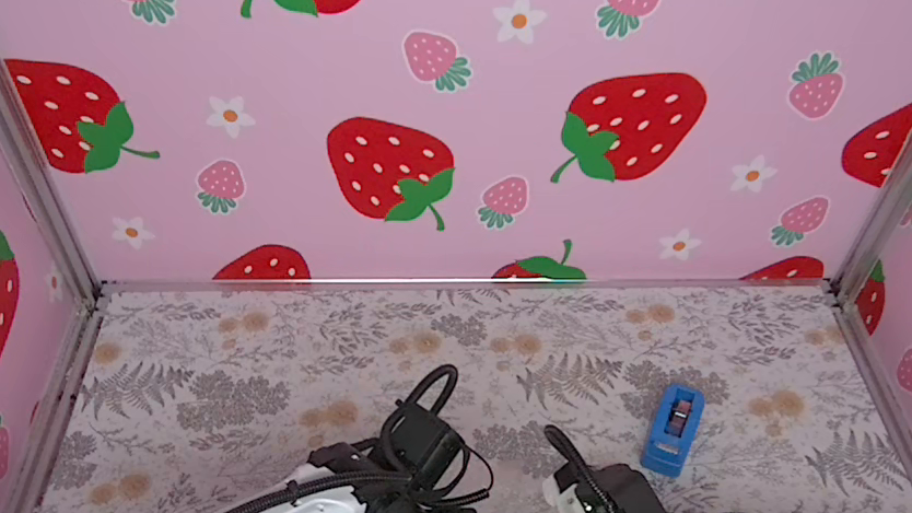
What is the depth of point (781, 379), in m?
1.132
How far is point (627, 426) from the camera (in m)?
1.082
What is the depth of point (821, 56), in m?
0.995
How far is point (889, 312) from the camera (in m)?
1.191
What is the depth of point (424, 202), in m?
1.162
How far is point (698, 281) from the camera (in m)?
1.267
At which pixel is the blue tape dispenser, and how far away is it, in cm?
(675, 429), 102.8 cm
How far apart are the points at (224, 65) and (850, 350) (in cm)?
95.8
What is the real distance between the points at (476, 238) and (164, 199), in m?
0.457
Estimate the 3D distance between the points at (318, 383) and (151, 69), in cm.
45.7
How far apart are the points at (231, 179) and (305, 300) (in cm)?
21.2
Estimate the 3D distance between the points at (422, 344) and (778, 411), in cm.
50.0
